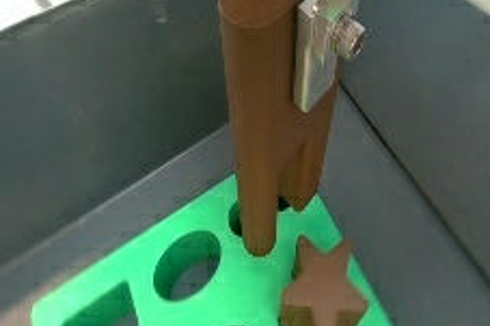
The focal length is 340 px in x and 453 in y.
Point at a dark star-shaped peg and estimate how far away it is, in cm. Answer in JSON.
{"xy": [320, 303], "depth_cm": 20.5}
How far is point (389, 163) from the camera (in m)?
0.366
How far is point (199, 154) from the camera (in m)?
0.371
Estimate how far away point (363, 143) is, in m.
0.378
